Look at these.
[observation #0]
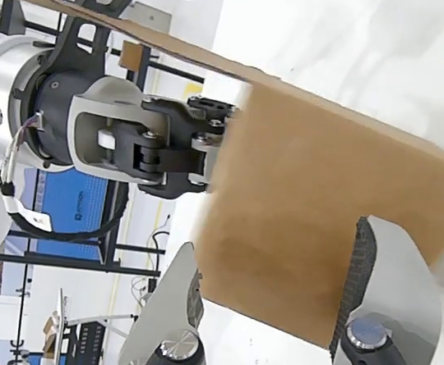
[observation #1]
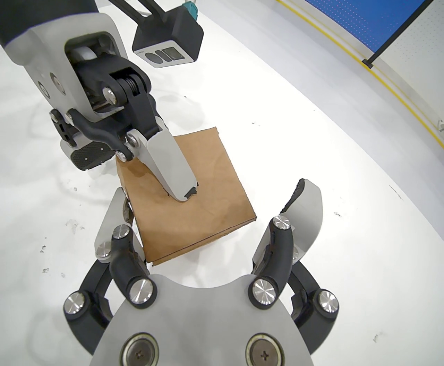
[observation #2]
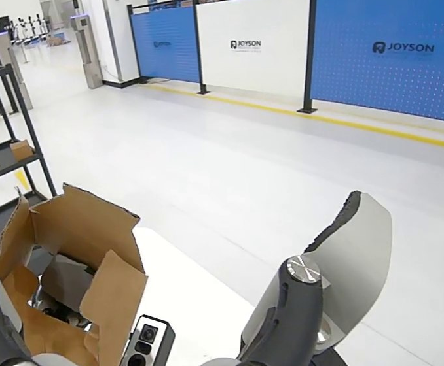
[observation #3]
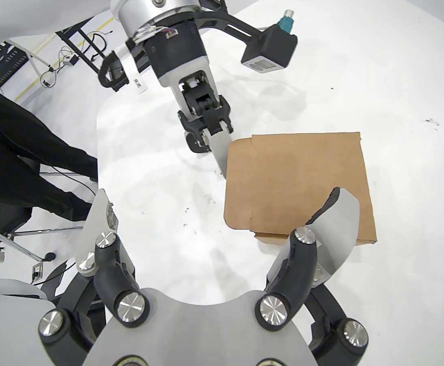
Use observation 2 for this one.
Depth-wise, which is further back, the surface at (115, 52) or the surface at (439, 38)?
the surface at (115, 52)

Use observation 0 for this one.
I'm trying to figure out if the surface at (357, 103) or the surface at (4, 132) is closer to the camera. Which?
the surface at (4, 132)

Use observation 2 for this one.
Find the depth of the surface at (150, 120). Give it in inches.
about 123.9 in

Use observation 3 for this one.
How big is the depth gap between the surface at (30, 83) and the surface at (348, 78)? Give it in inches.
about 76.3 in

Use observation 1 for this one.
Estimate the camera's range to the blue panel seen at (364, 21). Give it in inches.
about 57.9 in

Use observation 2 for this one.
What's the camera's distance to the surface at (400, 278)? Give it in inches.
about 57.5 in

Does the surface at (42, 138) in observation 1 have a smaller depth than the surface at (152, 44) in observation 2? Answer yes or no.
yes

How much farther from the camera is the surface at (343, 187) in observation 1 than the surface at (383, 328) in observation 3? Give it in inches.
3.1 in

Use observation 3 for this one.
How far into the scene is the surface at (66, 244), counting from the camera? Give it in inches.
about 45.2 in

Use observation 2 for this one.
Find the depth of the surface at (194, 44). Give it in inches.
about 141.2 in

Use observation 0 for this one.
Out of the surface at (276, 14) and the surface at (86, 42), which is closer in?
the surface at (86, 42)

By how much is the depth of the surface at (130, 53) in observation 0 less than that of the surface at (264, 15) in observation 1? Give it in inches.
8.6 in

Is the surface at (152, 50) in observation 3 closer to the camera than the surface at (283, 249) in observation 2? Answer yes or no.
yes

